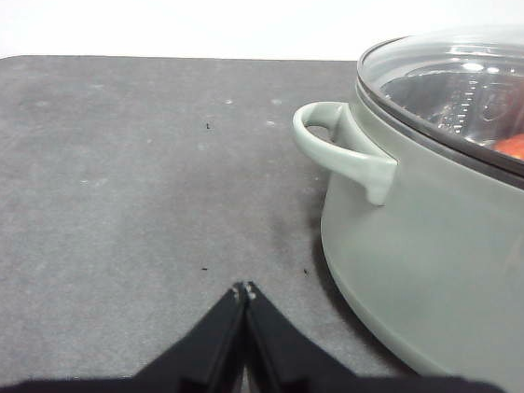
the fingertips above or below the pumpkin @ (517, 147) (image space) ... below
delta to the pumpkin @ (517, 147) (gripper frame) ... 17.0 cm to the right, 1.6 cm up, 14.7 cm forward
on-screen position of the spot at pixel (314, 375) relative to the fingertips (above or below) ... below
